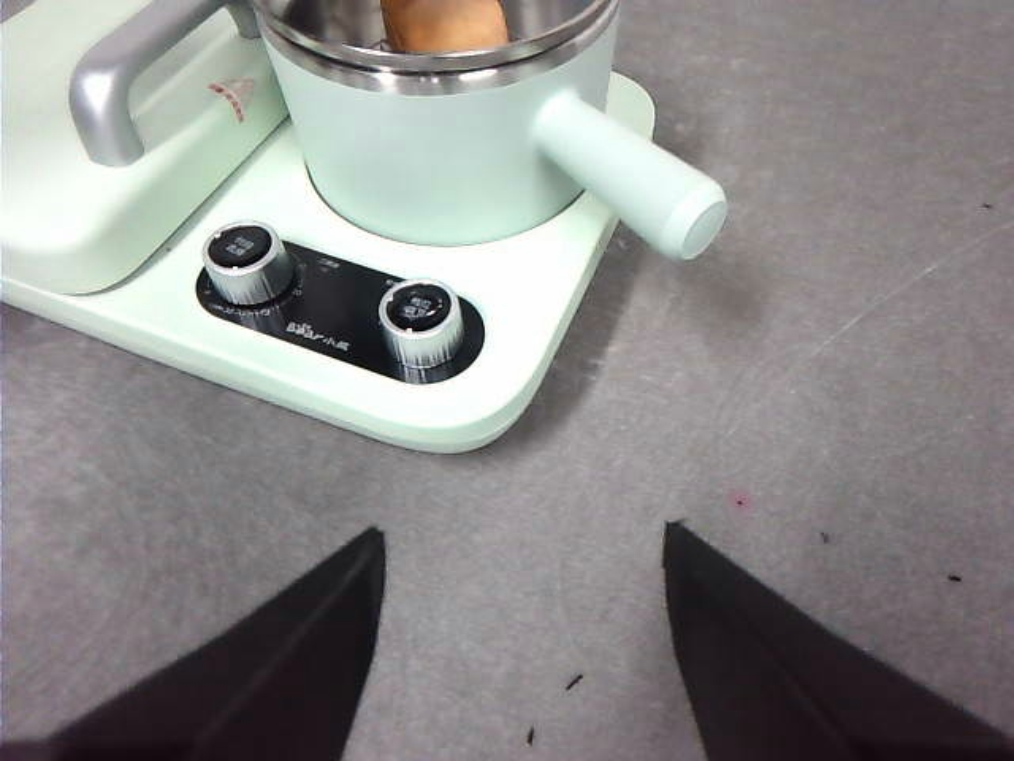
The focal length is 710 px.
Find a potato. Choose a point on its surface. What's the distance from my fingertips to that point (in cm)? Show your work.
Where the fingertips would meet: pixel (525, 549), depth ~ 12.3 cm
Potato: pixel (446, 24), depth ~ 30.0 cm
Ahead = object depth - fingertip depth = 30.0 - 12.3 = 17.7 cm
Right of the fingertips ~ -3.2 cm
Down from the fingertips ~ -17.8 cm
Straight-line distance = sqrt(ahead**2 + right**2 + down**2) = sqrt(17.7**2 + (-3.2)**2 + (-17.8)**2) = 25.3 cm
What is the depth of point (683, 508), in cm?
31.7
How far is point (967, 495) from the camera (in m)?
0.319
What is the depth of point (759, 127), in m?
0.472
